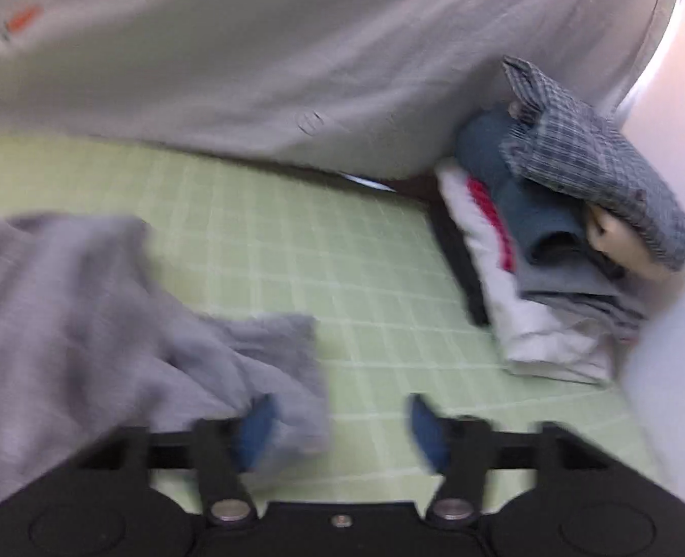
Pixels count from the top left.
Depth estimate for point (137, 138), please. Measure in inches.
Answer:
16.5 in
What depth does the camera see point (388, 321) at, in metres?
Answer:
0.357 m
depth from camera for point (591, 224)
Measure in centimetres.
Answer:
34.1 cm
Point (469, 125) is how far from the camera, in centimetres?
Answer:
45.5 cm
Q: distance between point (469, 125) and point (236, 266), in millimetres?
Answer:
348 mm
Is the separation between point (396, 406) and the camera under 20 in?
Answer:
Yes
